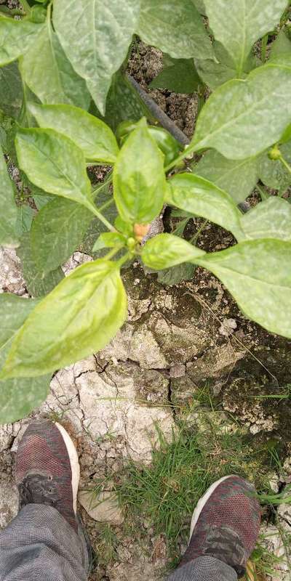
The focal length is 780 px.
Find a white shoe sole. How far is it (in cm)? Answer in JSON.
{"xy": [72, 462], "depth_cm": 122.6}
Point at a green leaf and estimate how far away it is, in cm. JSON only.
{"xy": [139, 177], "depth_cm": 69.7}
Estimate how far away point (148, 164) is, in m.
0.691
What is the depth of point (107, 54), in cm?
70.7
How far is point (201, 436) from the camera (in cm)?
121.4
